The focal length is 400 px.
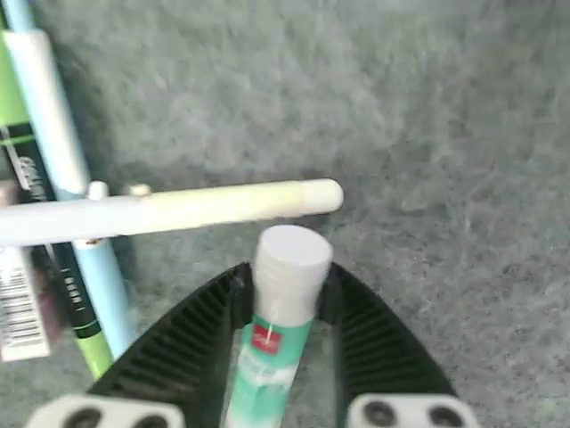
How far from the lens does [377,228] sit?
0.474 feet

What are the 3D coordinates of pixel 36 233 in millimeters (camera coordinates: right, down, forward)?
(-76, 6, 118)

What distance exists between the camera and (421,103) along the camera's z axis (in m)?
0.132

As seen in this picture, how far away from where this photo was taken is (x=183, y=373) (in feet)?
0.285

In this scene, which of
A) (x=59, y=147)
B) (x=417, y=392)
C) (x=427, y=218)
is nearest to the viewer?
(x=417, y=392)

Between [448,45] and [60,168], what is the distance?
126 mm

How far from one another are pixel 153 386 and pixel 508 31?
141mm

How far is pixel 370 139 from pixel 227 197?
5.1cm

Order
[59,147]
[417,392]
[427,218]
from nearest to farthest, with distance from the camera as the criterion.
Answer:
[417,392], [59,147], [427,218]

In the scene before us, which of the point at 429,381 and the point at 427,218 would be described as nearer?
the point at 429,381

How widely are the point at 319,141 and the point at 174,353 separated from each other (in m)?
0.079

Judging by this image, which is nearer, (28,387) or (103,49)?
(103,49)

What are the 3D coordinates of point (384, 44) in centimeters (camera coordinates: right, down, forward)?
(2.8, -5.3, 12.7)

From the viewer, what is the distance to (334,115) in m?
0.132

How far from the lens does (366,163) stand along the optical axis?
0.137 m

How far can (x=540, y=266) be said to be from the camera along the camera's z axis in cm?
15.3

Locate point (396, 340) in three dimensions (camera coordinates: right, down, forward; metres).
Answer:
(0.025, 0.030, 0.096)

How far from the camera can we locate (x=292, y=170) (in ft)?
0.448

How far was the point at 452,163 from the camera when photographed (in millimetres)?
139

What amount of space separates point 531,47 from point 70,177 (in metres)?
0.150

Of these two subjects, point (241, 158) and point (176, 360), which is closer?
point (176, 360)

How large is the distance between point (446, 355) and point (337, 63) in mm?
120

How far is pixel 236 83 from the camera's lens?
12.8 cm
